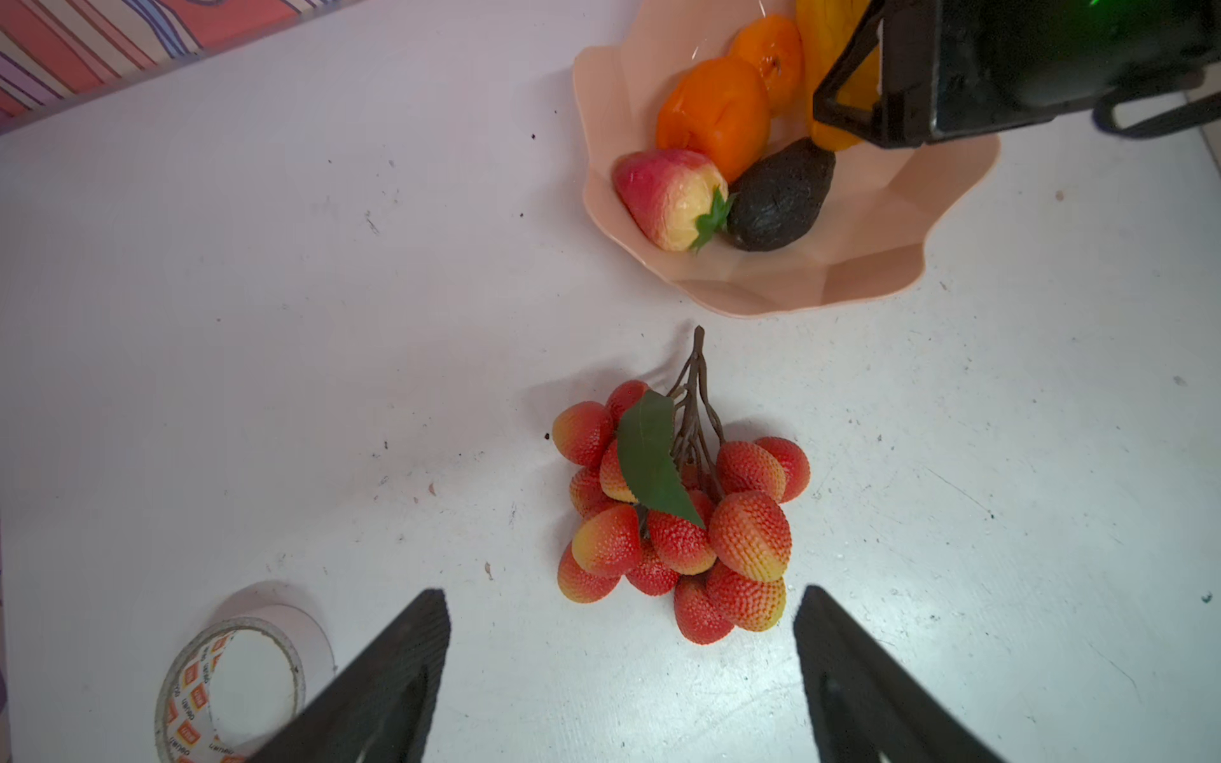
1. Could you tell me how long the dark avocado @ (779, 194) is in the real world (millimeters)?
77 mm
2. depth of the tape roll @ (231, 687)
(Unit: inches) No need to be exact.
11 in
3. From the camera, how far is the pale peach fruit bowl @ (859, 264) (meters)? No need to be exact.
0.26 m
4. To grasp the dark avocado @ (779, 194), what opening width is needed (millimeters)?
53 mm
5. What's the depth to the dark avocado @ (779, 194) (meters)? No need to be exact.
0.26 m
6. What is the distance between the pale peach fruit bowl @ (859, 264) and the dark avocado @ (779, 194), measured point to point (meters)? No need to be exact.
0.06 m
